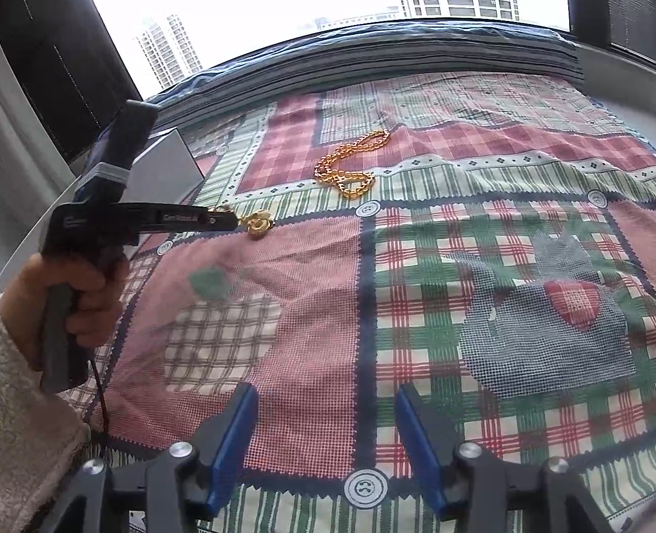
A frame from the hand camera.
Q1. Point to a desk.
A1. I can't tell, because I don't see any desk.

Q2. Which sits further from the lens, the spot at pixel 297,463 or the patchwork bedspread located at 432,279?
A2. the patchwork bedspread located at 432,279

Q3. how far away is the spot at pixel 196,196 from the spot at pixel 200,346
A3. 26.1 cm

